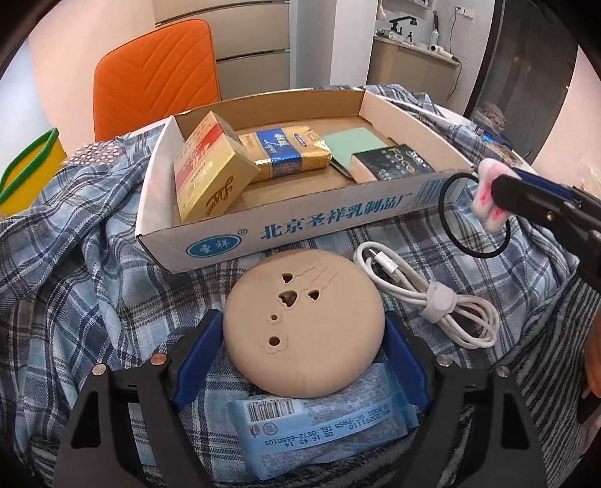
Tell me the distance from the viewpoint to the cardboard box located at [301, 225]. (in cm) 13.0 cm
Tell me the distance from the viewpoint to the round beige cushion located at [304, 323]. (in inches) 3.9 in
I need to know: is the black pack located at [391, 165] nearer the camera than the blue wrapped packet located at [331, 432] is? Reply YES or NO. NO
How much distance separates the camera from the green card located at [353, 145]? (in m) 0.199 m
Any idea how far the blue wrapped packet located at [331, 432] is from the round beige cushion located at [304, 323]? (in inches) 2.0 in
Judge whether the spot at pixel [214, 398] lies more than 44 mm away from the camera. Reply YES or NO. YES
